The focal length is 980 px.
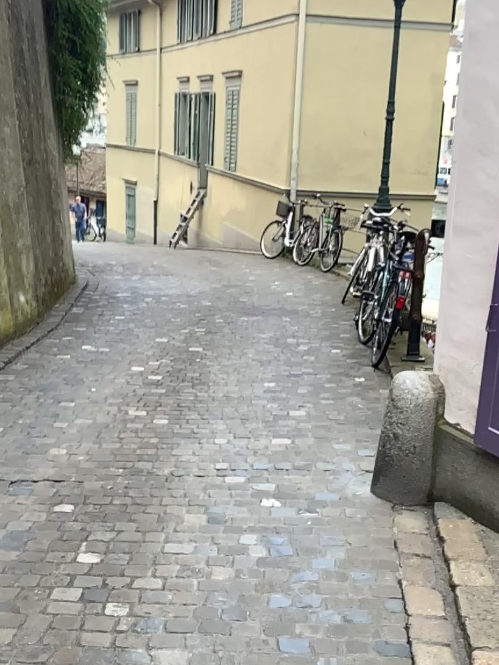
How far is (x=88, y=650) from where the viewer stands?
2.87 meters

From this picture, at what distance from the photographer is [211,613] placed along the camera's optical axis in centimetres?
312

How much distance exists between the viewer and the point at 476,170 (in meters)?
3.80

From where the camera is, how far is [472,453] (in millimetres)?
3888

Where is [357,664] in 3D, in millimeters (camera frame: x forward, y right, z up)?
(2824, 319, -975)

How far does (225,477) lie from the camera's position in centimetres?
446

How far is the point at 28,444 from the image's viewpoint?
4.91 meters

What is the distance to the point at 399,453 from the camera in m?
4.28

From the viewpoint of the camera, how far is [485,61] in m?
3.71

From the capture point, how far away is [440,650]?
9.63 ft
